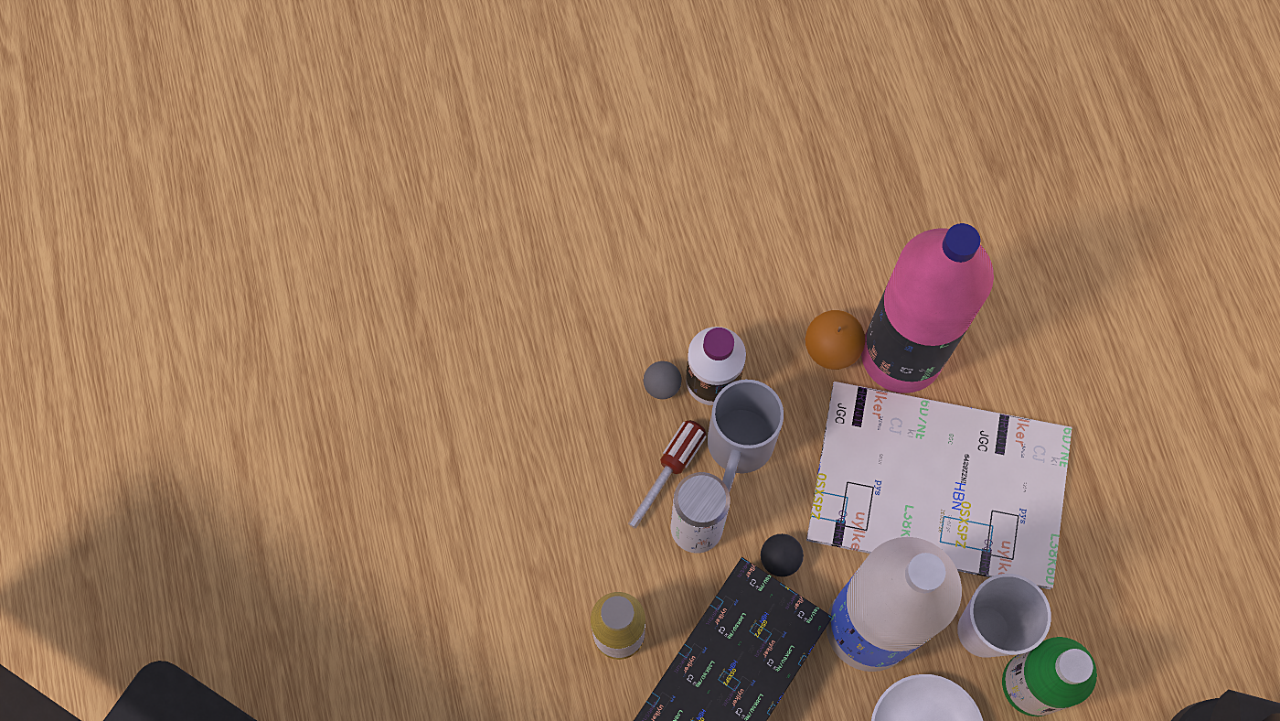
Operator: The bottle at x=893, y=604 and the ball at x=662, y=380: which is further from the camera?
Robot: The ball lies farther out.
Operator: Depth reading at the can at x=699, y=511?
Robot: Looks like 1.41 m.
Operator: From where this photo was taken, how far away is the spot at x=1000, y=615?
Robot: I'd estimate 1.51 m.
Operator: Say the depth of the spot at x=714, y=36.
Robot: Looks like 1.71 m.
